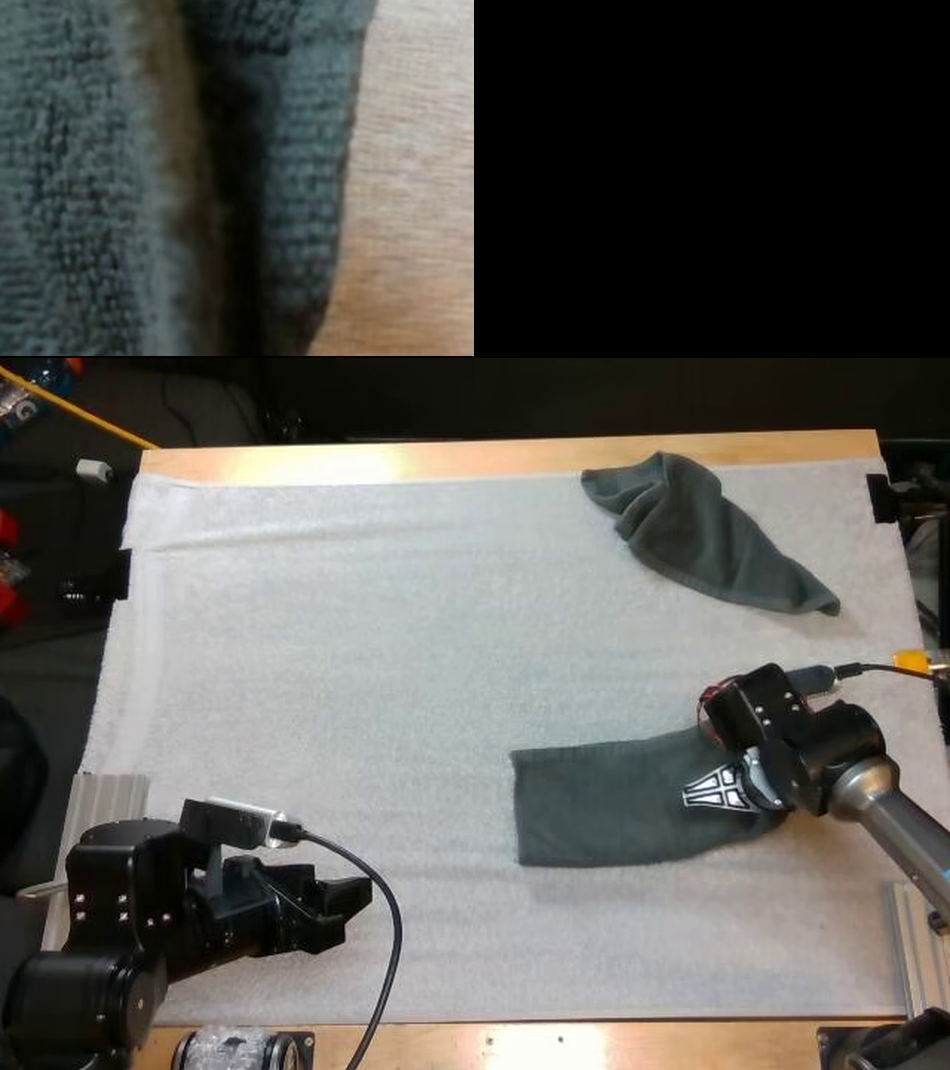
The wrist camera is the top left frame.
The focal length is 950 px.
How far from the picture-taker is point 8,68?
0.483 ft

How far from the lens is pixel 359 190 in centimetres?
21.8

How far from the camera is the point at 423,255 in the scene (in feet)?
0.730

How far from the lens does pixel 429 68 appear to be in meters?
0.216

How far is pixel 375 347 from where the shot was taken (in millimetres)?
211

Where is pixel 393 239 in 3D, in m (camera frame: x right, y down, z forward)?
(0.035, 0.014, 0.221)

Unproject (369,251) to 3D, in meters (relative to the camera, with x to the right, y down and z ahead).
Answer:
(0.030, 0.017, 0.220)

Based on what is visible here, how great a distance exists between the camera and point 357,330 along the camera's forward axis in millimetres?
212

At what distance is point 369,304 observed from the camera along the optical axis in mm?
215

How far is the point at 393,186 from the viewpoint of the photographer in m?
0.219

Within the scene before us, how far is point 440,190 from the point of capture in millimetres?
222
